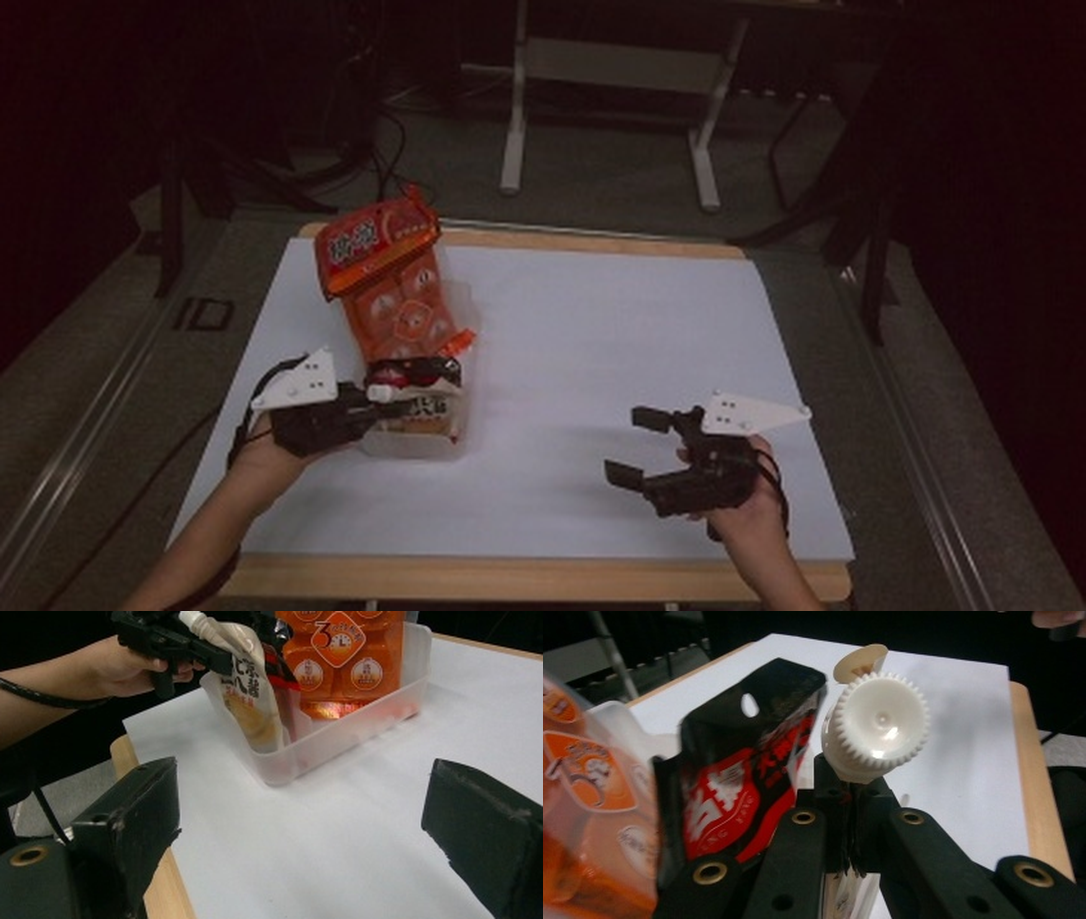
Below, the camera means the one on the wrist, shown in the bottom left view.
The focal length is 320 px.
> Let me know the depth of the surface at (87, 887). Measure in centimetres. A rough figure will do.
6 cm
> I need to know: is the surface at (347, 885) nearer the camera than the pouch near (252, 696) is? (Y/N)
Y
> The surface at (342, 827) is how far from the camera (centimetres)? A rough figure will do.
28 cm
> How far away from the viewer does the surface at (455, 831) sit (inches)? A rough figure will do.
3 in
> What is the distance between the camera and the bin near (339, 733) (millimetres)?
331 mm
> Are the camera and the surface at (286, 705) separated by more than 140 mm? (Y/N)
Y
